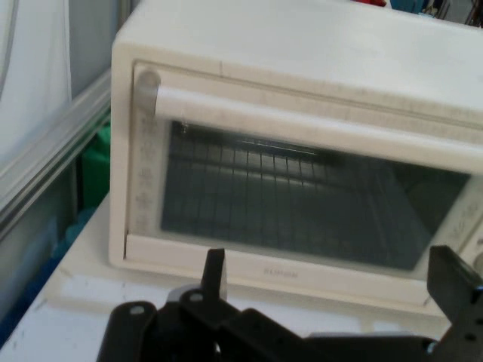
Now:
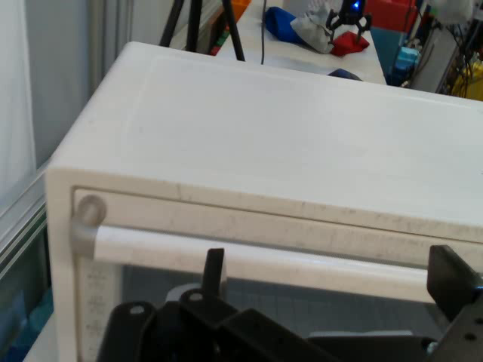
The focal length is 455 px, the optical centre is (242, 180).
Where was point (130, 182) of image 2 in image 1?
[181, 59]
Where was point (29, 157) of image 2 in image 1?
[65, 88]
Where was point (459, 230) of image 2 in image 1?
[454, 111]
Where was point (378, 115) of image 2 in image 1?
[390, 34]
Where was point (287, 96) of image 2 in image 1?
[308, 15]
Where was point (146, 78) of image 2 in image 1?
out of view
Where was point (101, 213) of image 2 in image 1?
[157, 83]
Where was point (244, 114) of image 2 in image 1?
[272, 24]
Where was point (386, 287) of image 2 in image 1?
[390, 147]
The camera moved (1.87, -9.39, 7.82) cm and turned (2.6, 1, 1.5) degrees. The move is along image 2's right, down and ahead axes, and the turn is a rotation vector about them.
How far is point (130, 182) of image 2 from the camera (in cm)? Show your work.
Match in image 1: (181, 59)
Lens distortion: small
Corrected for the turn = (181, 59) rotated by (-2.6, -1, -1.5) degrees = (171, 82)
Disparity in y = 82 - 182 = -100 px
Pixels from centre = 82 - 180 = -98 px
Depth = (focal length · move down - pixels from centre · move ahead) / disparity = (455 · (-9.39) - (-98) · 7.82) / (-100) = (-4272.45 - (-766.36)) / (-100) = -3506.09 / (-100) = 35.1 cm
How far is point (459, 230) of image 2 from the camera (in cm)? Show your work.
Match in image 1: (454, 111)
Lens distortion: small
Corrected for the turn = (454, 111) rotated by (-2.6, -1, -1.5) degrees = (442, 127)
Disparity in y = 127 - 230 = -103 px
Pixels from centre = 127 - 180 = -53 px
Depth = (focal length · move down - pixels from centre · move ahead) / disparity = (455 · (-9.39) - (-53) · 7.82) / (-103) = (-4272.45 - (-414.46)) / (-103) = -3857.99 / (-103) = 37.5 cm
